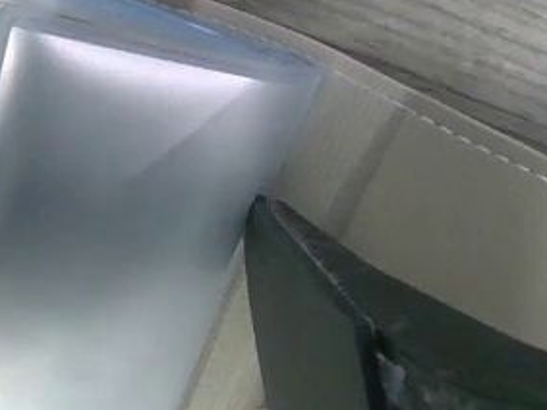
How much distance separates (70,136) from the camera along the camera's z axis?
0.390ft

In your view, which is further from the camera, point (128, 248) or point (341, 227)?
point (341, 227)

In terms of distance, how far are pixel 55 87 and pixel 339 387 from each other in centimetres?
5.5

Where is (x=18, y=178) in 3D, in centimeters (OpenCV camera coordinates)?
(-3.7, -0.4, 11.9)

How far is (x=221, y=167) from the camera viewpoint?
0.13m

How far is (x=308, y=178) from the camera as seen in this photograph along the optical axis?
0.16 metres

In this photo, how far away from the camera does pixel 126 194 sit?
0.13 m

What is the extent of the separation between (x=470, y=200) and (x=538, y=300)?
2.4cm

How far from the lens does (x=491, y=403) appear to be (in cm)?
6.5

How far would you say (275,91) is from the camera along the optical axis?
0.13m

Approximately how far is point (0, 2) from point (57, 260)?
0.04 m

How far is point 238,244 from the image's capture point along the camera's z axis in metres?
0.15

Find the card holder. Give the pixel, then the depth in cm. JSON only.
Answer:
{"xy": [509, 238], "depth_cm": 16.6}

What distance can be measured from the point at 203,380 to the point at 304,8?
7.8 cm

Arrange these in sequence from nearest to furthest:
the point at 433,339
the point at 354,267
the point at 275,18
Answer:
1. the point at 433,339
2. the point at 354,267
3. the point at 275,18

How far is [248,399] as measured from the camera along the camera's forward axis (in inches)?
6.97

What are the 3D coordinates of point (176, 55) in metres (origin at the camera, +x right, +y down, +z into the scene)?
(-0.014, -0.022, 0.123)

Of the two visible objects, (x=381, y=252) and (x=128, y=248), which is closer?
(x=128, y=248)
